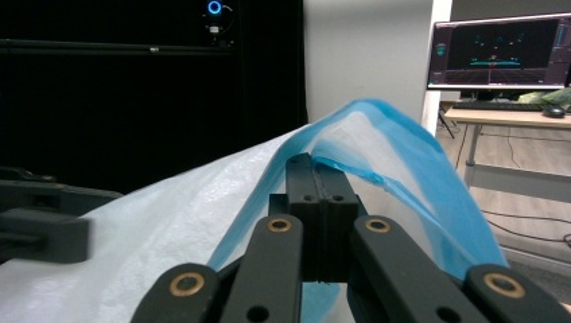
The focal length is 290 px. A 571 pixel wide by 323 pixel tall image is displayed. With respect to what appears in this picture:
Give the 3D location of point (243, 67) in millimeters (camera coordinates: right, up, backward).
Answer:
(-218, 487, -1530)

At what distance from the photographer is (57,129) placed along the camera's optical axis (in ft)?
3.355

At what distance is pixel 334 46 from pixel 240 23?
625 mm

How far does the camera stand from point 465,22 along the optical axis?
1.481m

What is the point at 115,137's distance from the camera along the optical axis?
3.931 feet

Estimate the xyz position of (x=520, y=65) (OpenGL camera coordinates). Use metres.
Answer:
(1.155, 0.469, -1.424)

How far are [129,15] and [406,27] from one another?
133.9 centimetres

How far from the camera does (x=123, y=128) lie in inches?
47.91

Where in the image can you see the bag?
(404, 175)

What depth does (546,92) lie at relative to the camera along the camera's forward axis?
4.629 feet

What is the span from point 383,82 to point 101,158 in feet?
4.872

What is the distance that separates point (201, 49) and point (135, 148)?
21.23 inches

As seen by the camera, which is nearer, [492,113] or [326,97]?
[492,113]

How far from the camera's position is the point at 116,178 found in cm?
124.5

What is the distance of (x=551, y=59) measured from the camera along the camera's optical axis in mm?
1369

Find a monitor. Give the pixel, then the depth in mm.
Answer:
[497,51], 1449 mm

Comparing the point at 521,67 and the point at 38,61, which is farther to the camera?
the point at 521,67

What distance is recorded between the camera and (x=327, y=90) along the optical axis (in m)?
1.891

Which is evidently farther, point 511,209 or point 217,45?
point 511,209
